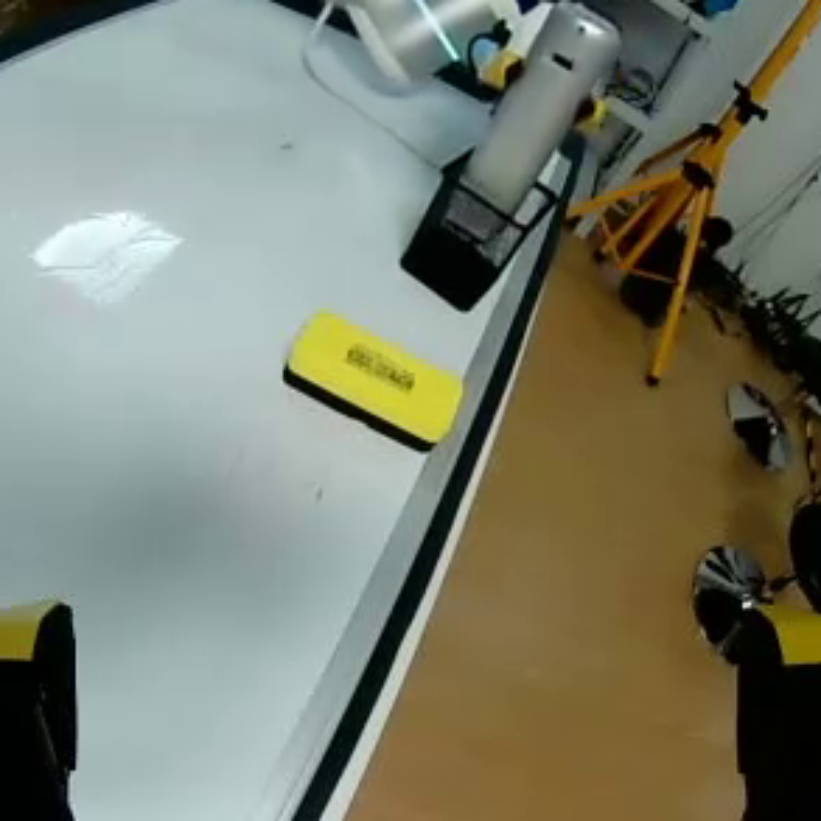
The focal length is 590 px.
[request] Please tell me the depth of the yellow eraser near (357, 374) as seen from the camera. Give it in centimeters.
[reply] 36.7
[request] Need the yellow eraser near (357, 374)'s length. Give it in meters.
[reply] 0.111
